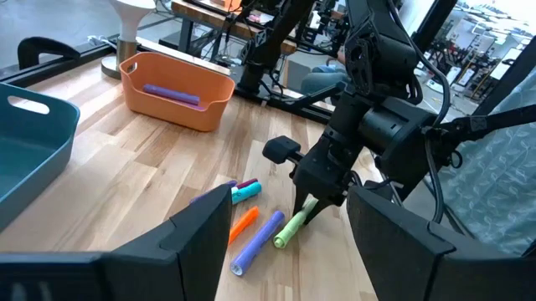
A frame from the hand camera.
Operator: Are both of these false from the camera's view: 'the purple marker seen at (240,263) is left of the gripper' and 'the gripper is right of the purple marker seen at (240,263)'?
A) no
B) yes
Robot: A)
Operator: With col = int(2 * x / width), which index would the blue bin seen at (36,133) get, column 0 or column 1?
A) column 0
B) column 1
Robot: A)
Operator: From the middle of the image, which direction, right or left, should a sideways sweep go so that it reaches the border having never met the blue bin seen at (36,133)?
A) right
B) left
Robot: A)
